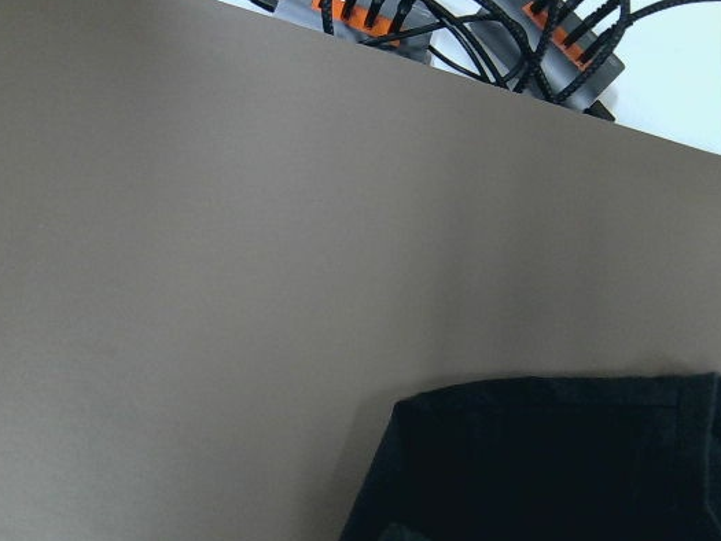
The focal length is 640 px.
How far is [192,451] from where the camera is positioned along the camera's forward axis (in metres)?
0.27

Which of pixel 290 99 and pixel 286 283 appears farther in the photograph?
pixel 290 99

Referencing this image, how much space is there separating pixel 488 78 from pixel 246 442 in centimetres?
25.8

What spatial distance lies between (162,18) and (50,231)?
4.87 inches

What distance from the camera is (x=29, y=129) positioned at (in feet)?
0.95

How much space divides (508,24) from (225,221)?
0.636 ft

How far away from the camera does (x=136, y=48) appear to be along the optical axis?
1.022 ft

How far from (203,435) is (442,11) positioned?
282 mm

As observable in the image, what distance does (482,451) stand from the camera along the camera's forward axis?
0.30 meters

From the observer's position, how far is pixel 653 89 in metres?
0.48

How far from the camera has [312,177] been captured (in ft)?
1.04

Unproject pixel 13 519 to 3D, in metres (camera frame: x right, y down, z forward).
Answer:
(-0.138, 0.099, 0.249)

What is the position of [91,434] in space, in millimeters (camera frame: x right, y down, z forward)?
(-112, 69, 264)

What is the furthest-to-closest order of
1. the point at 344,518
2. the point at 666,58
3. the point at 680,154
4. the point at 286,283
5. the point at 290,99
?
the point at 666,58
the point at 680,154
the point at 290,99
the point at 286,283
the point at 344,518

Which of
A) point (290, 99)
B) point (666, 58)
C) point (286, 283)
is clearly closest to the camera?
point (286, 283)

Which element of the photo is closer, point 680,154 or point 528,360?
point 528,360

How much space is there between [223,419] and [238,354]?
0.03 m

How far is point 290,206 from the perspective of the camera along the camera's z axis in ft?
1.02

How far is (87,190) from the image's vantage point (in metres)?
0.29

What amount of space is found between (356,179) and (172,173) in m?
0.09

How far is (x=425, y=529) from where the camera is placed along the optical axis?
285 mm

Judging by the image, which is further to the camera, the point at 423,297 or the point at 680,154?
the point at 680,154

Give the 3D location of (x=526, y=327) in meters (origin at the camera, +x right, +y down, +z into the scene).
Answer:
(0.082, 0.028, 0.322)
